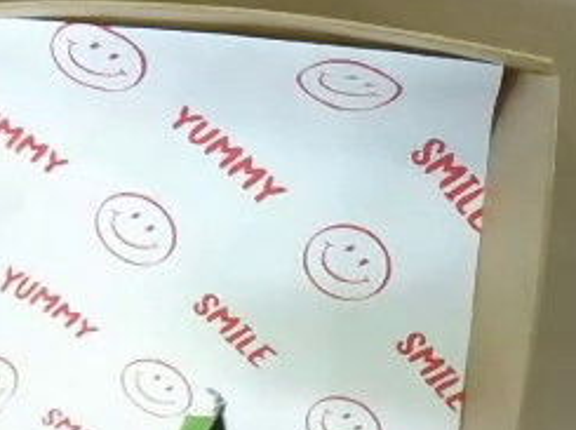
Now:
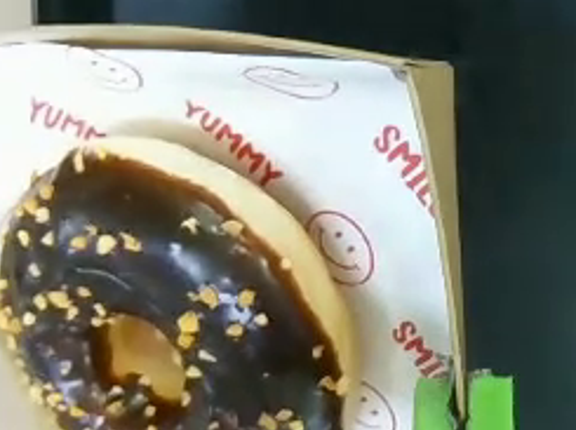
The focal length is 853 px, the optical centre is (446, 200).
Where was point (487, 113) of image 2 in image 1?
out of view
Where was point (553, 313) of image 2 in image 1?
out of view
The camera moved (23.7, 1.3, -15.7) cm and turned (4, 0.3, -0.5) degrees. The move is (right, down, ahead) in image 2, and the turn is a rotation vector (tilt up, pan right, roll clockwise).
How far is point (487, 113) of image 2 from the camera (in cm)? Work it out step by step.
Same point in image 1: out of view, so can't triangulate
Estimated depth ≈ 27.9 cm
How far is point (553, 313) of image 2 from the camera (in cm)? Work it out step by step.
Same point in image 1: out of view, so can't triangulate
Estimated depth ≈ 30.2 cm
